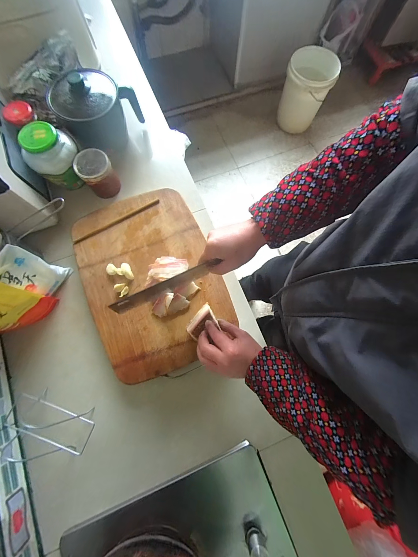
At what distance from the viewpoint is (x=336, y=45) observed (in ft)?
5.689

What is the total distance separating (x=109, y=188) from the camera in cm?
57.0

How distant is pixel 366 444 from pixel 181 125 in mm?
1840

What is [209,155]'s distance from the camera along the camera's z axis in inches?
59.17

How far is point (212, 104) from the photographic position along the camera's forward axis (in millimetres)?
1579

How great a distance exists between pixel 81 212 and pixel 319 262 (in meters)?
0.607

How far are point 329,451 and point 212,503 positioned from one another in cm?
35.6

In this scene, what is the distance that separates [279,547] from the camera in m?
0.428

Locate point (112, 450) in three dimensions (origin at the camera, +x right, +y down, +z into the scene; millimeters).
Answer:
(-208, 372, 470)

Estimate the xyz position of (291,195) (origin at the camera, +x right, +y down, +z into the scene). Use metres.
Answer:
(0.120, -0.120, 0.317)

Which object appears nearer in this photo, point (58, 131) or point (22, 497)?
point (22, 497)

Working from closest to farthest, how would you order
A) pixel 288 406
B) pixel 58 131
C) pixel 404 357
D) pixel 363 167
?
pixel 404 357, pixel 363 167, pixel 288 406, pixel 58 131

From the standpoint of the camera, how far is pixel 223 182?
146.1 centimetres

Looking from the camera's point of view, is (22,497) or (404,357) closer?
(404,357)

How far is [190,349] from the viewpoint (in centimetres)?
48.2

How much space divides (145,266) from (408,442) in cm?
49.2

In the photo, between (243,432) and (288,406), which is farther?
(243,432)

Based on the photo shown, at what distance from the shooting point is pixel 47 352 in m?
0.513

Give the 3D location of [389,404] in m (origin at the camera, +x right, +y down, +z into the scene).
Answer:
(0.160, 0.112, 0.194)

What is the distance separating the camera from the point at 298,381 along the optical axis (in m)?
0.352

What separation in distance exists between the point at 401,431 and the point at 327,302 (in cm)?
14.1

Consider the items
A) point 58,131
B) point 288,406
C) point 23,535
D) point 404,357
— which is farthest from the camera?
point 58,131

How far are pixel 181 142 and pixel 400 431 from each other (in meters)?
0.833
